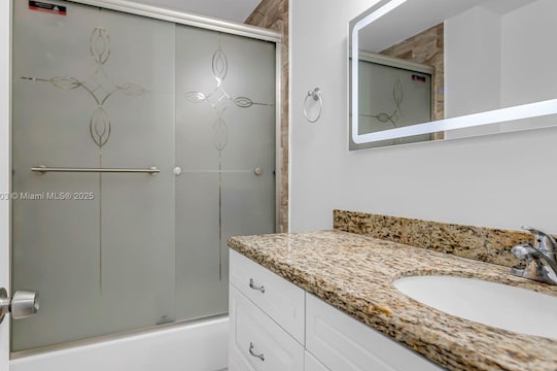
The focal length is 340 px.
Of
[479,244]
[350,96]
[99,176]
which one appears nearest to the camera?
[479,244]

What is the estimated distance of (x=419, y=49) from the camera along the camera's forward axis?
1.19m

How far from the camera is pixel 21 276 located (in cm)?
163

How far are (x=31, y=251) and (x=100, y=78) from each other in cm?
91

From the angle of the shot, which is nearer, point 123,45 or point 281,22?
point 123,45

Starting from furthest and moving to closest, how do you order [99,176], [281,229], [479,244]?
[281,229] > [99,176] > [479,244]

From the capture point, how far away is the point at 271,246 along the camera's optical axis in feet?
3.67

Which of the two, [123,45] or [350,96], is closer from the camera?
[350,96]

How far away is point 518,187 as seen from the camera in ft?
2.85

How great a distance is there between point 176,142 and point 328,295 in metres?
1.49

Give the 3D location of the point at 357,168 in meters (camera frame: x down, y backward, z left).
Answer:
(-0.07, -1.48, -0.35)

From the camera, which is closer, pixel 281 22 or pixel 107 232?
pixel 107 232

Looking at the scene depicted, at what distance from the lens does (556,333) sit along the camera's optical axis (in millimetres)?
633

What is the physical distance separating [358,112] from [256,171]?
2.85ft

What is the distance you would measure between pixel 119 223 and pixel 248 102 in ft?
3.33

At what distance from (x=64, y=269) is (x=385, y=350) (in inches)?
66.3

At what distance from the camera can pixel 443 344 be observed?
45 centimetres

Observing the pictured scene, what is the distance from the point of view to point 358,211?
1462 mm

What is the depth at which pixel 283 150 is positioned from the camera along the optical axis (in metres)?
2.17

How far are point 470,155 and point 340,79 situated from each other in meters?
0.79

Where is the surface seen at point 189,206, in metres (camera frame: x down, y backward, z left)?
(0.12, -1.97, 0.51)

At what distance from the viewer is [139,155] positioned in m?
1.87

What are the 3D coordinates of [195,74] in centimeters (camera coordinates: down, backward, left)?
(-63, -199, 47)
